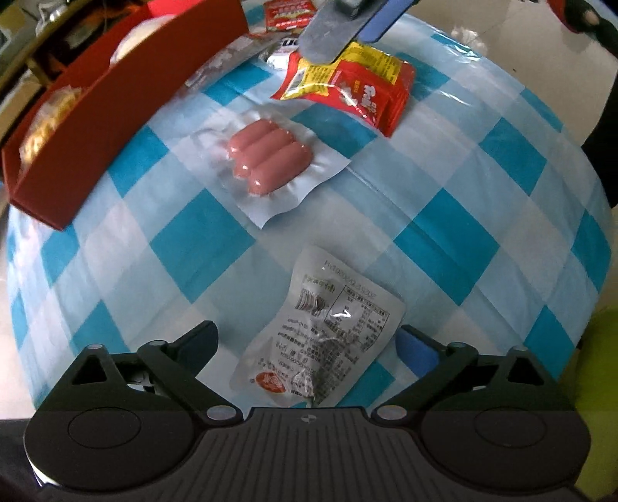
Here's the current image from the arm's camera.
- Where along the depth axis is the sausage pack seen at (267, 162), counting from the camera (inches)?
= 7
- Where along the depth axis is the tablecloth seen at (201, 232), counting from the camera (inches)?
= 7
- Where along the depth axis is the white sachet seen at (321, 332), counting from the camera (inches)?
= 6
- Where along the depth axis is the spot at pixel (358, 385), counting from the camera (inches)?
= 6
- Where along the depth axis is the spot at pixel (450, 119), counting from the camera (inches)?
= 7
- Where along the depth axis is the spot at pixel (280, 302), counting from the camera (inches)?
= 6
